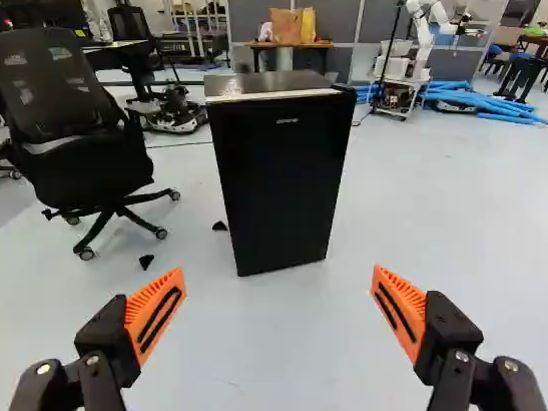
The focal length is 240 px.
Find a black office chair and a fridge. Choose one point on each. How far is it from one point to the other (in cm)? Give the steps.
Black office chair: at (73, 120), depth ≈ 102.6 cm
Fridge: at (277, 175), depth ≈ 83.9 cm
Gap in the image plane ≈ 93.3 cm
Depth gap = 102.6 - 83.9 = 18.7 cm
Distance = √(gap in the image plane² + depth gap²) = √(93.3² + 18.7²) = 95.2 cm
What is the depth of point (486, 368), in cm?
10.3
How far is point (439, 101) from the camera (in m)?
2.981
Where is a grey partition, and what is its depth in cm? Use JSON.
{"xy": [247, 20], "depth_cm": 296.9}
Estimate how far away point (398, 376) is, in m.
0.847
